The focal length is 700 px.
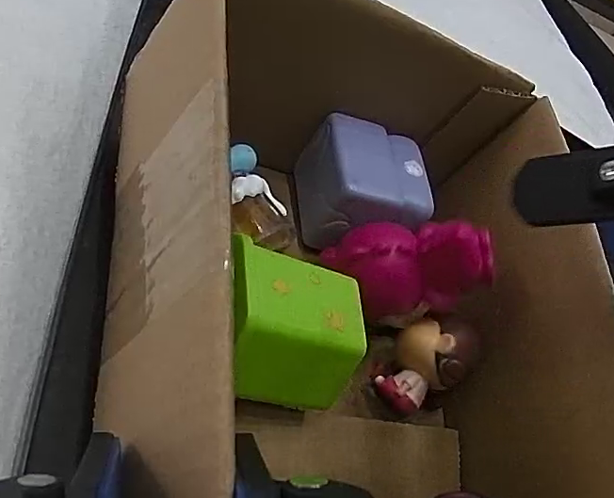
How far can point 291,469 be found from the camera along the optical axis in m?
0.23

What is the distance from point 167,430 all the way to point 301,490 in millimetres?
50

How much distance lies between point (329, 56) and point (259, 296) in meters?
0.11

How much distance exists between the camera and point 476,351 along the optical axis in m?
0.28

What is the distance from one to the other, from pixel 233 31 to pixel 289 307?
0.347 ft

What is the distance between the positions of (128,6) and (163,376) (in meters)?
0.26

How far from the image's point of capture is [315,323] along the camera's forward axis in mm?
223

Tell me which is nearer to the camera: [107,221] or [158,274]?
[158,274]

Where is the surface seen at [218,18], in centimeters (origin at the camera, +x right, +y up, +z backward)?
(-2.3, 6.4, -18.8)

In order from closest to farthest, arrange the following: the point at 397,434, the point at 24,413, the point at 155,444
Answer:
the point at 155,444, the point at 24,413, the point at 397,434

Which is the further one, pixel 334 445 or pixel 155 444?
pixel 334 445

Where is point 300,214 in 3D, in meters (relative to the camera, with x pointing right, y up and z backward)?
(-0.002, 0.015, -0.296)

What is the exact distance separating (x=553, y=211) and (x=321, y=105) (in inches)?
5.40

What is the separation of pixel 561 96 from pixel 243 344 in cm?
45.9

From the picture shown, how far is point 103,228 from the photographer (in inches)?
9.16

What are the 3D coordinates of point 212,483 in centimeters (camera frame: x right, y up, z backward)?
(-1.6, -4.2, -12.3)

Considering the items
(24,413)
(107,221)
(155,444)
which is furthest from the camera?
(107,221)

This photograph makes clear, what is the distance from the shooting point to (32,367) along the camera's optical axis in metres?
0.22

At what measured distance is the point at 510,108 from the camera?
0.30 meters

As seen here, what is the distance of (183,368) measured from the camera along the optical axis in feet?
0.48

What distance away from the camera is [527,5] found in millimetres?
666

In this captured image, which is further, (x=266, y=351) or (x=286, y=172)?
(x=286, y=172)

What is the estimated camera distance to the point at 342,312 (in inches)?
9.14
